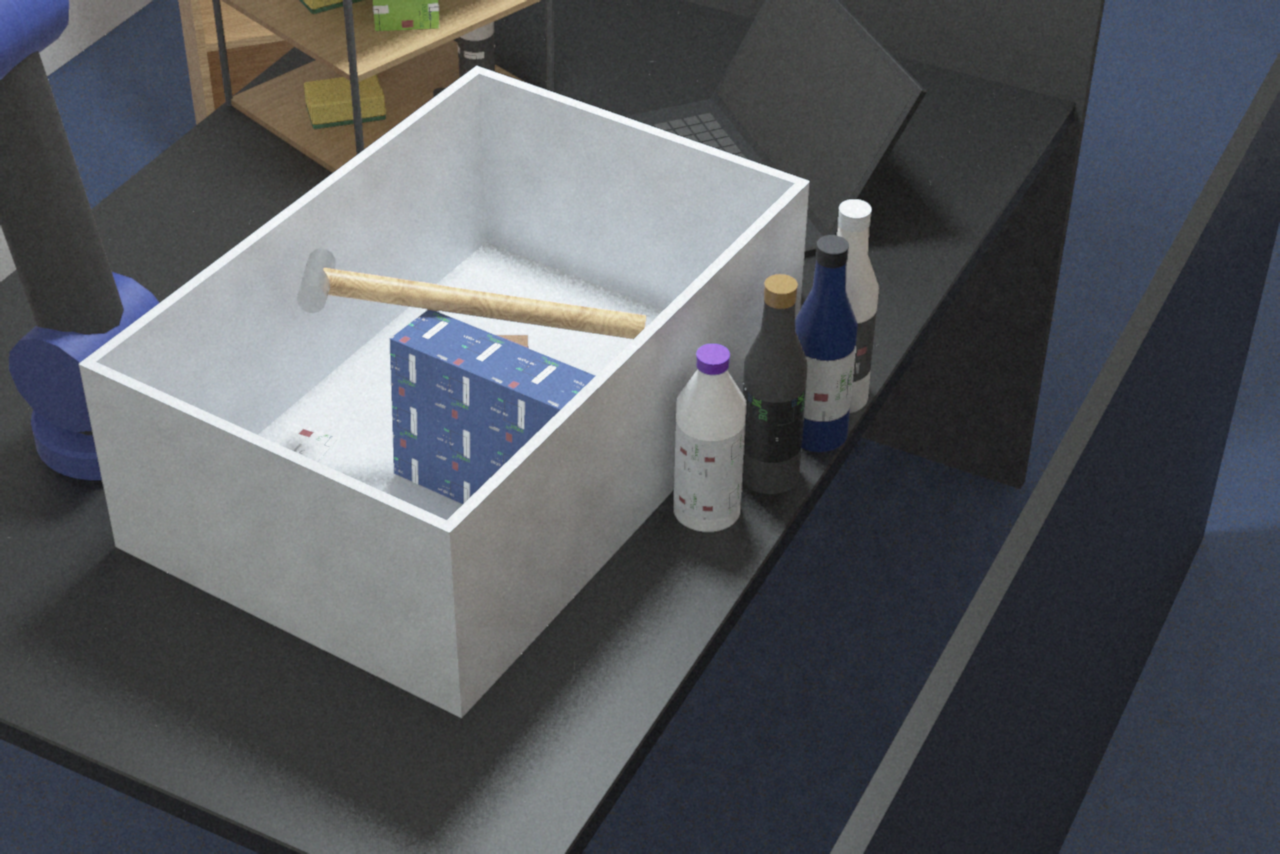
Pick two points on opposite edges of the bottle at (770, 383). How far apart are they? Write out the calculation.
Actual span ≈ 5.8 cm
Edges: (743, 381), (805, 386)
Apparent span = √((805 − 743)² + (386 − 381)²) = 62 px
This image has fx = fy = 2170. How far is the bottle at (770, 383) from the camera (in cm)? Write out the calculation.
Distance from the camera = focal length × actual span ÷ apparent span = 2170 × 5.8 ÷ 62 = 203.0 cm
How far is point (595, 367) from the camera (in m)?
2.25
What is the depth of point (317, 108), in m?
2.56
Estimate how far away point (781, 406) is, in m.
2.04
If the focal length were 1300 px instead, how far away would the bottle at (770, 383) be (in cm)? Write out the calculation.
Distance from the camera = focal length × actual span ÷ apparent span = 1300 × 5.8 ÷ 62 = 121.6 cm
